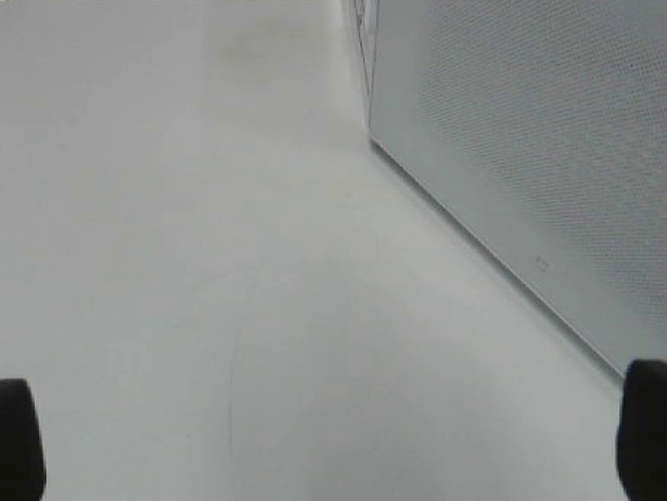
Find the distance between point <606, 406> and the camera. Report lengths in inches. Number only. 16.2
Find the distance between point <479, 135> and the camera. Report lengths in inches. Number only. 17.2
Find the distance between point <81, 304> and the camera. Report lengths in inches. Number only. 17.9
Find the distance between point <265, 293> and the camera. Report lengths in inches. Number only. 18.2
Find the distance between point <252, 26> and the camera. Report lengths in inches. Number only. 26.2
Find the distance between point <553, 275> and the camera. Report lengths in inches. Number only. 17.3
